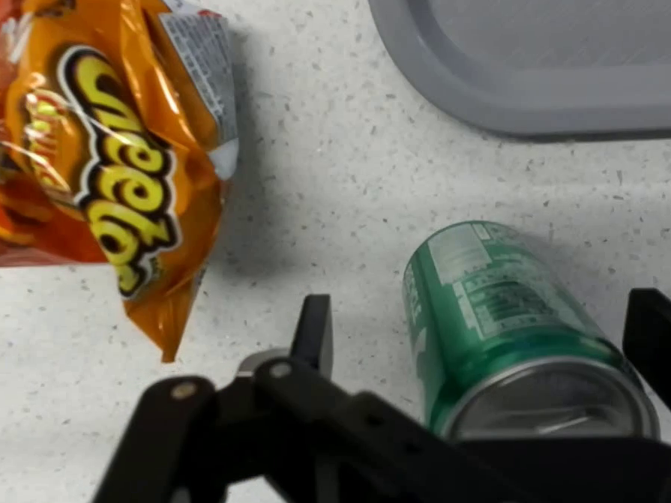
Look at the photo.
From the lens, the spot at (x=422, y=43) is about 18 cm away.
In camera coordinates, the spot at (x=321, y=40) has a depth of 19 cm.
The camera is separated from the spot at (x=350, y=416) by 9 cm.
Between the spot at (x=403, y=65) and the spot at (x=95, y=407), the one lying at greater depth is the spot at (x=95, y=407).
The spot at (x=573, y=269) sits 22 cm from the camera.
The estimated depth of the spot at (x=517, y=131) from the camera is 19 cm.
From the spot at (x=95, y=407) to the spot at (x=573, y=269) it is 22 cm.
